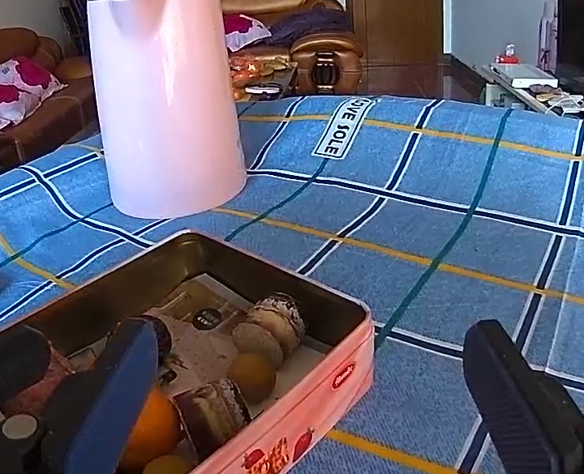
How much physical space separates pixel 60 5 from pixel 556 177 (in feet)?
14.85

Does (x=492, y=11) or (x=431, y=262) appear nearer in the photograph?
(x=431, y=262)

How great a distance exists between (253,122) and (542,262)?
0.36 m

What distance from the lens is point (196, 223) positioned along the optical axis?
0.43 metres

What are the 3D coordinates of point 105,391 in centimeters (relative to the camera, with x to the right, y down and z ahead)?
(-3.6, 3.1, 8.9)

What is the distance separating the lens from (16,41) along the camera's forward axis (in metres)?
2.89

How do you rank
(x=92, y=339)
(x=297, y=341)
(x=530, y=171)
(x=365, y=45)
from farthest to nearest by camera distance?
(x=365, y=45) → (x=530, y=171) → (x=92, y=339) → (x=297, y=341)

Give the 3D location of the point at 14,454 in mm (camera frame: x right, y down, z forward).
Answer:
(-47, 38, 70)

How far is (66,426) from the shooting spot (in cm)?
7.9

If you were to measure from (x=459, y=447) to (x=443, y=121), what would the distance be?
1.091ft

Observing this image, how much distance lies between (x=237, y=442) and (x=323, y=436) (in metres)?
0.07

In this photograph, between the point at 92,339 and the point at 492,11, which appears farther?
the point at 492,11

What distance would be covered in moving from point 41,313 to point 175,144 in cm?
21.0

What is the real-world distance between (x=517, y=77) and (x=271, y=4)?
88.43 inches

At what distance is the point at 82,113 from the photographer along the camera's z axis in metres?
2.58

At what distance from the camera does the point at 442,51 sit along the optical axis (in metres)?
4.25

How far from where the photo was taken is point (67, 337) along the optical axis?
282 mm

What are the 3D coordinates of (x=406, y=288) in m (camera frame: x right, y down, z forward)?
(0.076, 0.035, 0.327)

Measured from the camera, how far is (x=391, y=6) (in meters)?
4.04

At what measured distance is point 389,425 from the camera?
23.4cm

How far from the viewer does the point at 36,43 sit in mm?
3118

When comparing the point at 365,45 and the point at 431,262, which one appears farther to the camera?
the point at 365,45

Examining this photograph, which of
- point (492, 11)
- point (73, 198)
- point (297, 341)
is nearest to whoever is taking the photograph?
point (297, 341)
